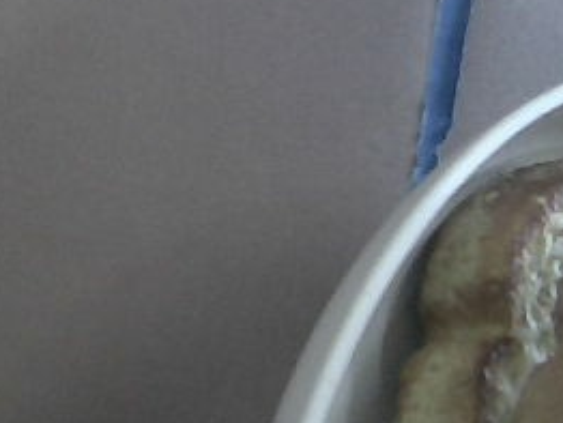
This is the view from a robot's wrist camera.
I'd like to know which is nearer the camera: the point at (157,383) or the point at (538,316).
The point at (538,316)
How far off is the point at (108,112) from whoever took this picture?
0.204 meters
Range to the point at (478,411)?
0.156 meters
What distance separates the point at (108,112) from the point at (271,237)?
0.048 meters
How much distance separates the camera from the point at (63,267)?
0.203 meters
